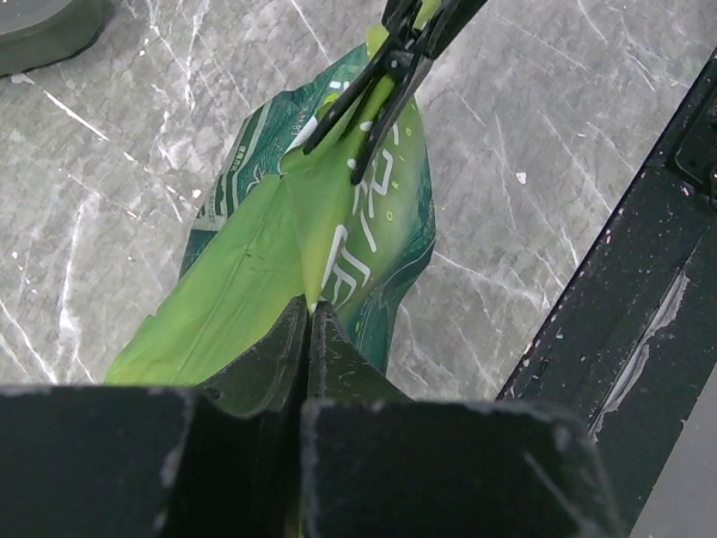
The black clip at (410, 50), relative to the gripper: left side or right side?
right
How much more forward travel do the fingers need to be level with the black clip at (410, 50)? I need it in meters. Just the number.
0.068
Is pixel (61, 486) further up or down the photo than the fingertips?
down
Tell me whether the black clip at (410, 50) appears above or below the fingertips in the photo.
above
